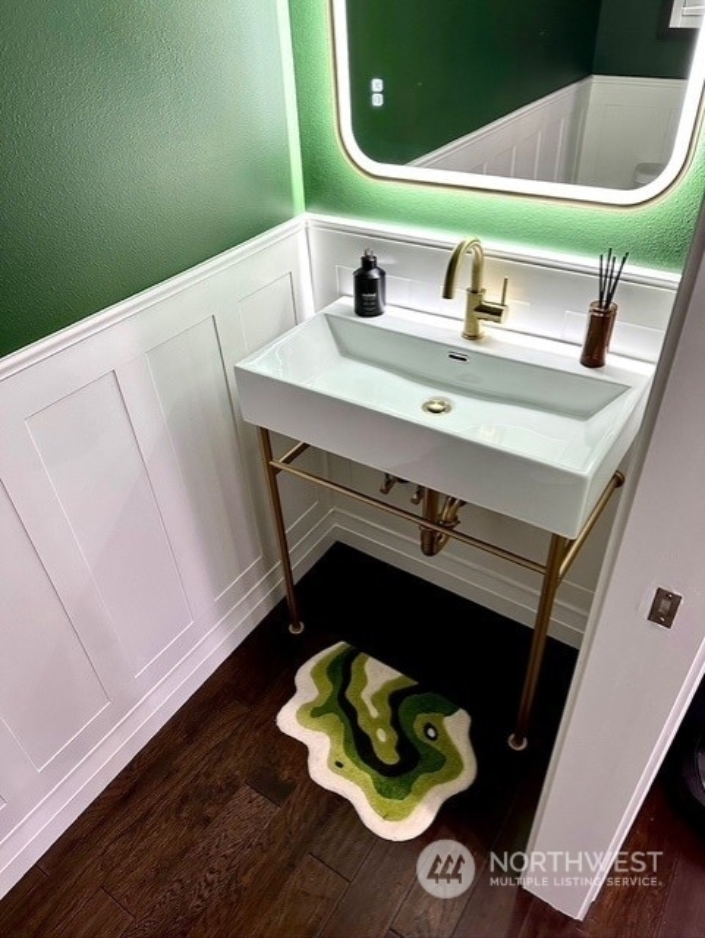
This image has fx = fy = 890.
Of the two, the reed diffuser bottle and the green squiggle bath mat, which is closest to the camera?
the reed diffuser bottle
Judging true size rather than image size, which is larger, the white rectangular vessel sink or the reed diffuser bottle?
the white rectangular vessel sink
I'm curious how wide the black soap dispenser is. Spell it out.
seven centimetres
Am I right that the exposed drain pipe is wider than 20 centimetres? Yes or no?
no
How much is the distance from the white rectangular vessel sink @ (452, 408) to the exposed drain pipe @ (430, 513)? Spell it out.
twenty-four centimetres
